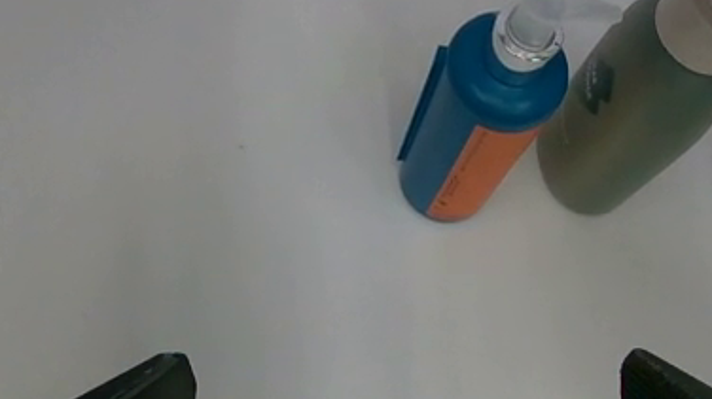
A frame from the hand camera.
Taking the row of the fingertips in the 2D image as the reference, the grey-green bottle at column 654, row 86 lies above it.
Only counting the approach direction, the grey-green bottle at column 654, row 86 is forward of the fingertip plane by 20.8 cm.
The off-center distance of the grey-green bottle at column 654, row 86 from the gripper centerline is 11.7 cm to the right.
